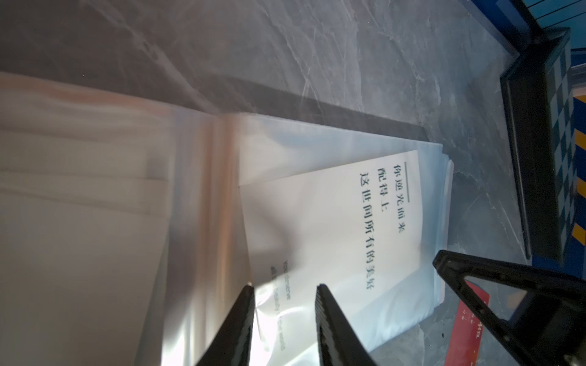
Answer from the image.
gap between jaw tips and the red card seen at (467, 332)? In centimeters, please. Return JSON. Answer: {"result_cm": 30.7}
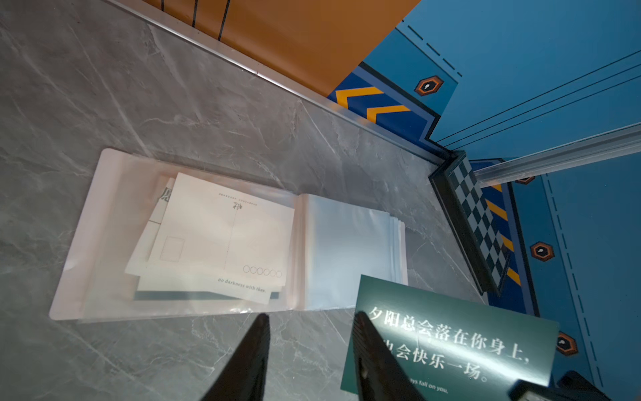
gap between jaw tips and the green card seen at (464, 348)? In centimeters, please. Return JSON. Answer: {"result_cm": 14.5}
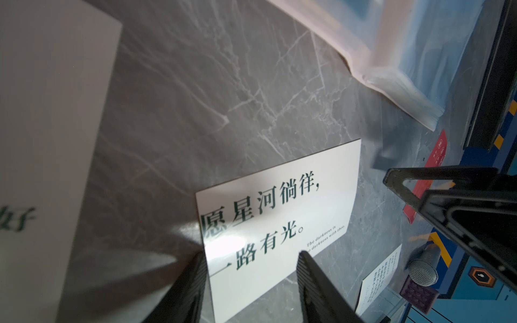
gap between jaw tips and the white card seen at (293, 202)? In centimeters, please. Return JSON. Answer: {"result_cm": 4.8}
